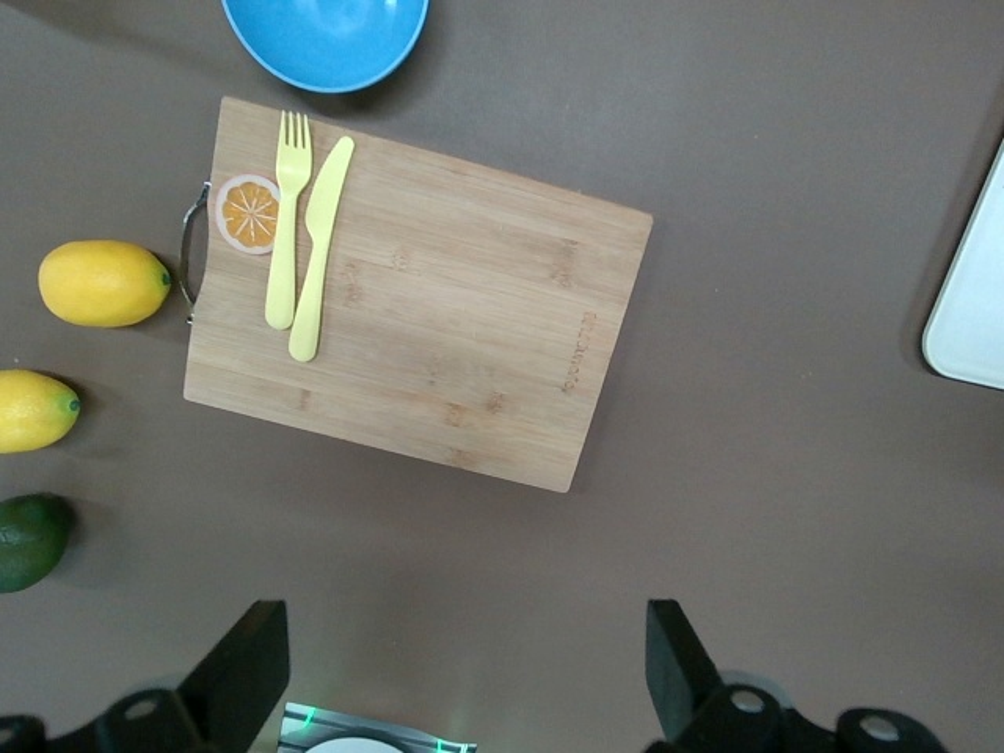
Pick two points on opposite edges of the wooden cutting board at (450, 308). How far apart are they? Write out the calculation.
Real span ≈ 32.2 cm
Edge pixels: (208, 248), (613, 349)
Span in the image = √((613 - 208)² + (349 - 248)²) = 417 px
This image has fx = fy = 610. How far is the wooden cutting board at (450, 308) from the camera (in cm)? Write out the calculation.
Depth = focal length · real span / span in the image = 610 · 32.2 / 417 = 47.1 cm
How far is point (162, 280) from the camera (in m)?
0.455
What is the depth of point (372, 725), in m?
0.592
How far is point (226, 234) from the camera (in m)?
0.456
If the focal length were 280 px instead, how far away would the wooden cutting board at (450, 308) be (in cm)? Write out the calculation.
Depth = focal length · real span / span in the image = 280 · 32.2 / 417 = 21.6 cm
